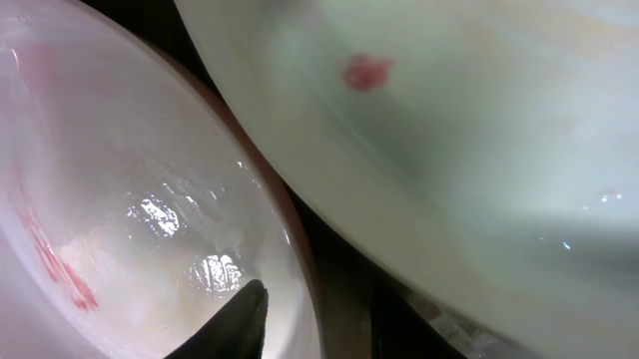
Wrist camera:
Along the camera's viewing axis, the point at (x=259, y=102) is 0.090 meters out.
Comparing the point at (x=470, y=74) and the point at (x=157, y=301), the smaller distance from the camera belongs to the point at (x=470, y=74).
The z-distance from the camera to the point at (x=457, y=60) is 0.071 meters.
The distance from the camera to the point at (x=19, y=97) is 0.122 meters.
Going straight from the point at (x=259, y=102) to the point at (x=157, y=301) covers 0.097 meters.
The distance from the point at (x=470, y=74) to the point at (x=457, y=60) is 0.004 meters.
